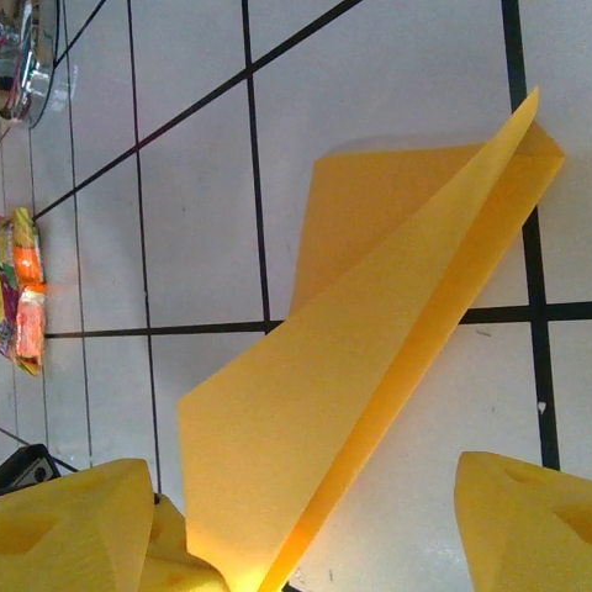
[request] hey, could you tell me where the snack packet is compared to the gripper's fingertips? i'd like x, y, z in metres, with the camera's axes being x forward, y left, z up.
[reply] 0.283, 0.220, 0.060
